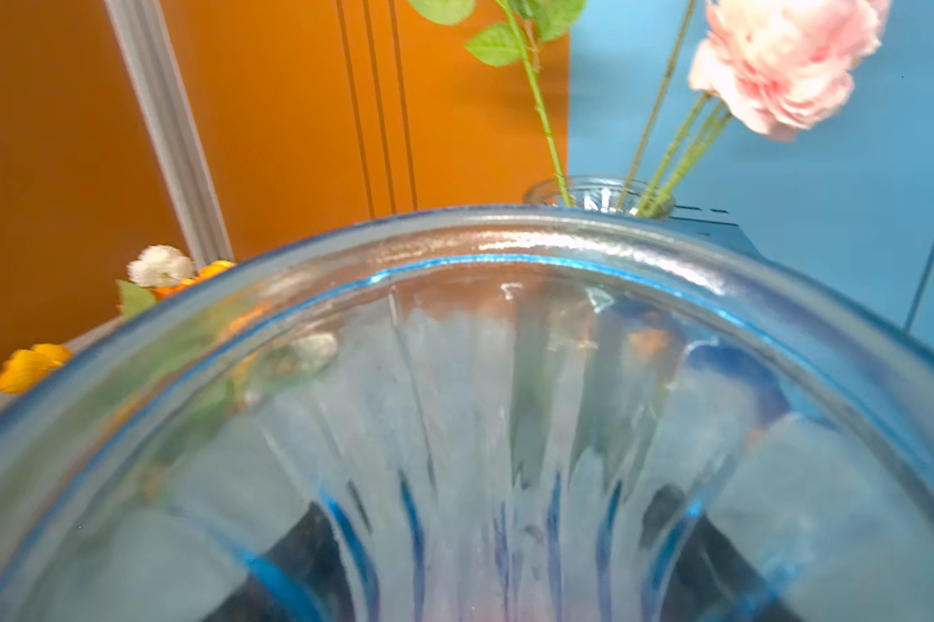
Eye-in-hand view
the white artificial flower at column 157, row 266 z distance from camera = 59.7 centimeters.
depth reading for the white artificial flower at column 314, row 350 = 7.8 centimeters.
